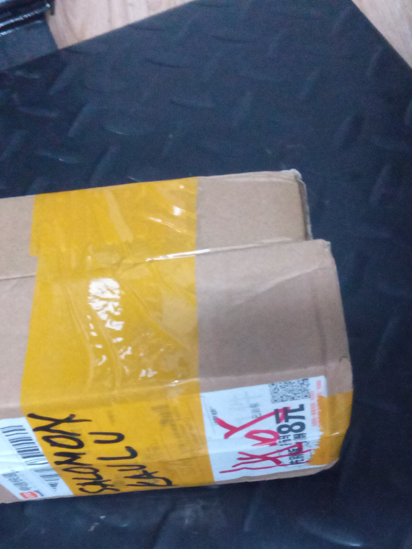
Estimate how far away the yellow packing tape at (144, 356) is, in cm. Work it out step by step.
Endpoints: (21, 389), (349, 391)
Physical size: about 13.9 cm
Size in the image = sqrt((349 - 21)^2 + (391 - 389)^2) = 328 px
Focal length: about 790 px
Distance from the camera = focal length * physical size / size in the image = 790 * 13.9 / 328 = 33.5 cm
